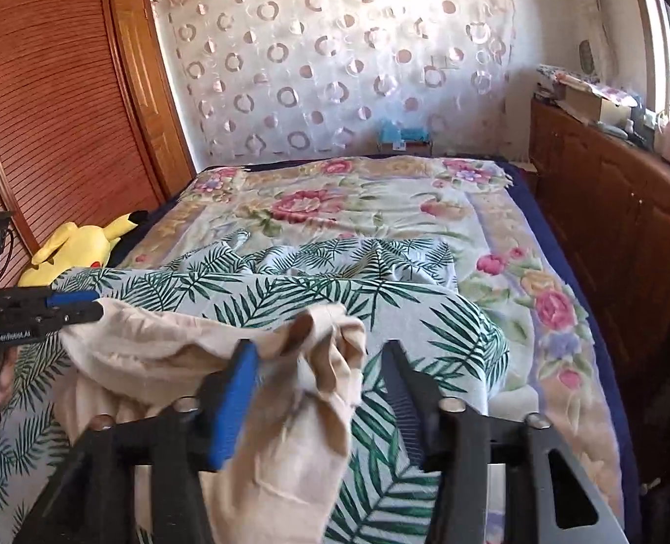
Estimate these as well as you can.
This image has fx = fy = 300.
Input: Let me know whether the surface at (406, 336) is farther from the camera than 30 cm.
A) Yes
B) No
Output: B
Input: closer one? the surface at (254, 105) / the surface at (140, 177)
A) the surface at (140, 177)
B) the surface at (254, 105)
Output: A
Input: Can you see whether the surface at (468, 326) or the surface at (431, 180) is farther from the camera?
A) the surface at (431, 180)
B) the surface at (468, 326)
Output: A
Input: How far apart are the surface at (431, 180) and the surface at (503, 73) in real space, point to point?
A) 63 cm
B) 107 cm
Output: B
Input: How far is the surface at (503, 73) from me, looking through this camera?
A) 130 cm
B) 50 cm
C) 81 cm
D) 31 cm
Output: A
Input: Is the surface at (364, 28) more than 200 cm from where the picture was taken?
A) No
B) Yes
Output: A
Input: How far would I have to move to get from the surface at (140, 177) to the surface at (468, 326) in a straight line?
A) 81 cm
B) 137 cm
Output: B
